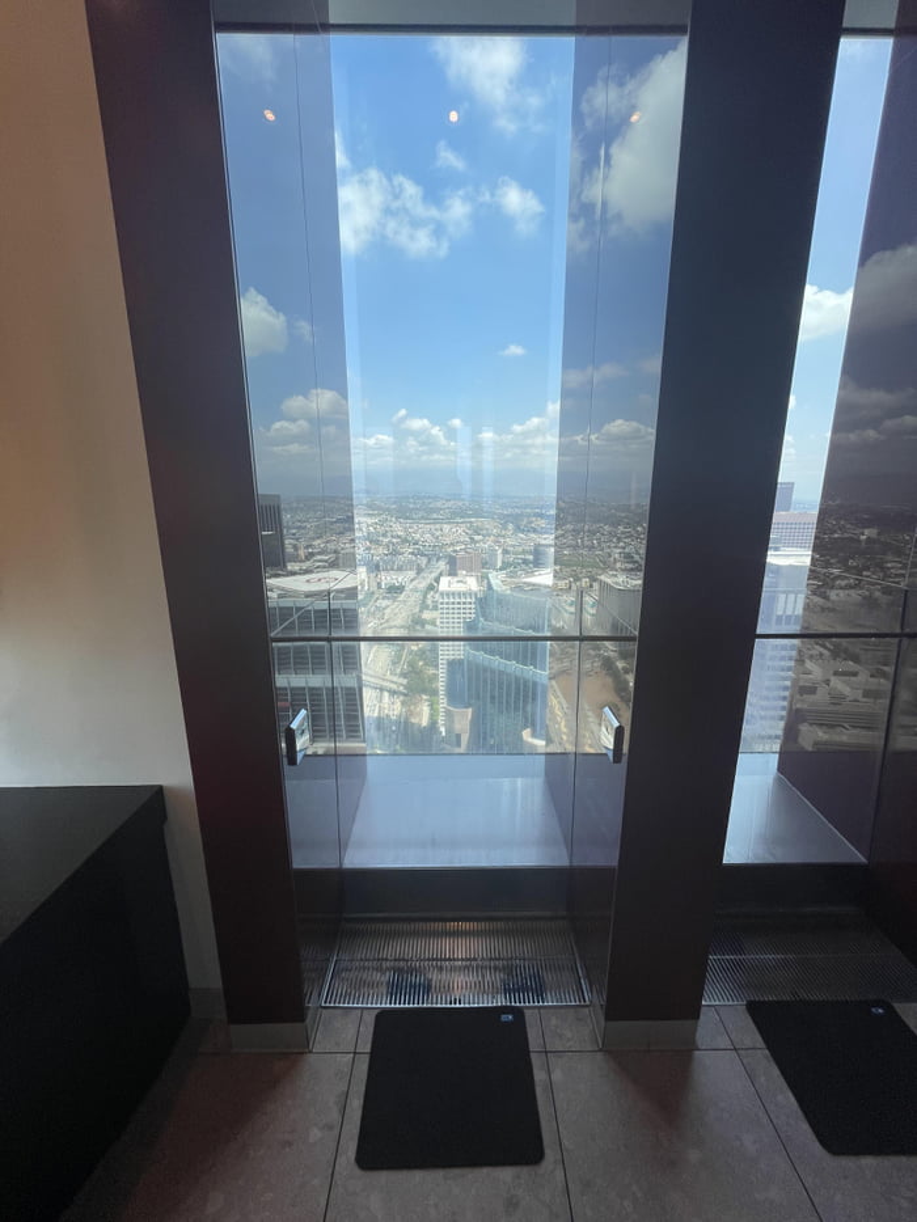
Nearer to camera: the point at (54, 425), or the point at (461, 189)? The point at (54, 425), by the look of it.
How far does the camera sit from the black floor mat at (449, 1091)? No need to be exact. I'd say 2.0 metres.
Straight-line distance, the point at (54, 425) to the black floor mat at (449, 1091)? No need to be exact. It's about 2.5 metres.
